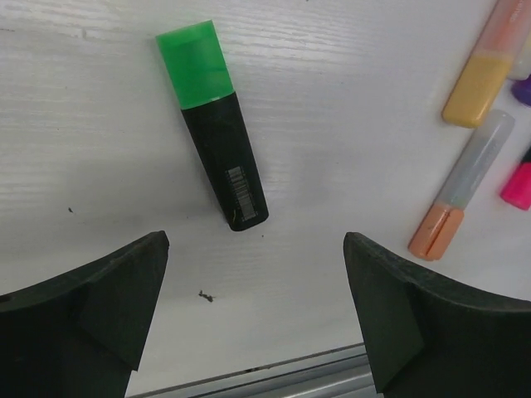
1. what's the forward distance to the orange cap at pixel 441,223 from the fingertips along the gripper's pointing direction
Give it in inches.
~2.1 in
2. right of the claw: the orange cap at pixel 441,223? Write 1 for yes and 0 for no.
1
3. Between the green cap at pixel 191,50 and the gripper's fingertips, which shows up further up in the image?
the green cap at pixel 191,50
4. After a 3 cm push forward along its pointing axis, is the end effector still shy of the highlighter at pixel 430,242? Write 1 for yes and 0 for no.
1
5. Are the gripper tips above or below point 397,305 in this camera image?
above
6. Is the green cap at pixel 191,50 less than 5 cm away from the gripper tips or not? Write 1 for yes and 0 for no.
0
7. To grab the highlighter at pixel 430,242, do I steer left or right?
right
